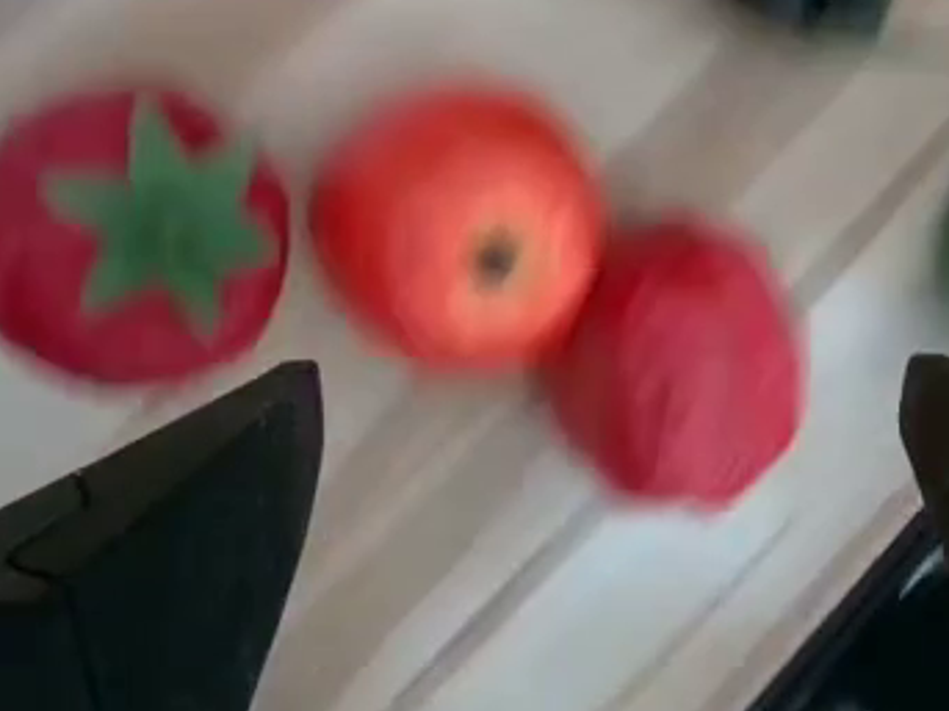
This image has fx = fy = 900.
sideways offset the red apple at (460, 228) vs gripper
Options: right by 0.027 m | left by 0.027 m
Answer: left by 0.027 m
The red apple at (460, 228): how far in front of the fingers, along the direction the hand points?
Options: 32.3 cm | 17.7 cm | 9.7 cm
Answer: 9.7 cm
